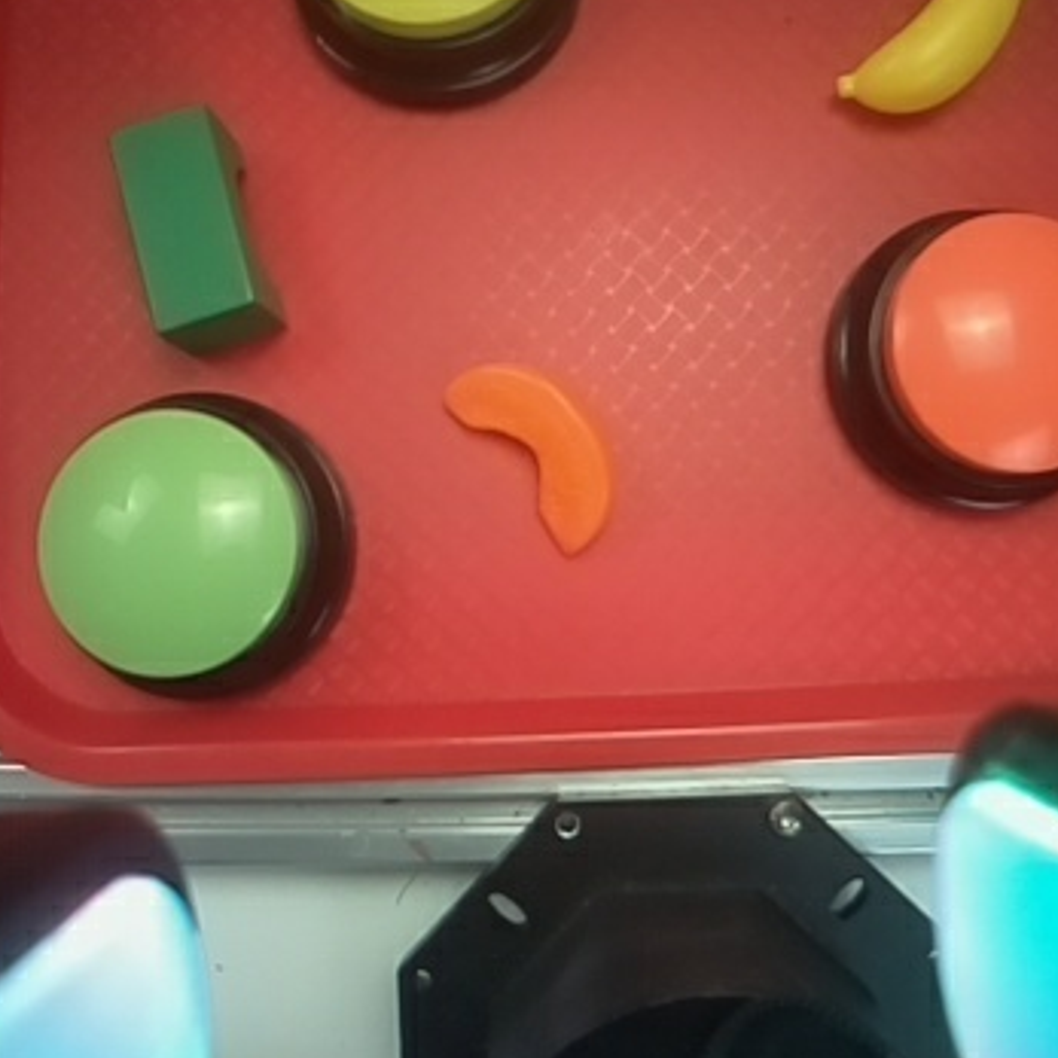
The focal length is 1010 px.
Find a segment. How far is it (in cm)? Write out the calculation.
Location: (541, 449)
Edge pixels: (480, 367), (606, 524)
Apparent size = √((606 - 480)² + (524 - 367)²) = 201 px
Actual size ≈ 5.8 cm
Depth = focal length × actual size / apparent size = 1010 × 5.8 / 201 = 29.1 cm
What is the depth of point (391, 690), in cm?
29.0
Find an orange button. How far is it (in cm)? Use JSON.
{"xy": [1001, 352], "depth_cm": 26.4}
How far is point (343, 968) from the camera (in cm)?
28.9
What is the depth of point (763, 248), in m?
0.300
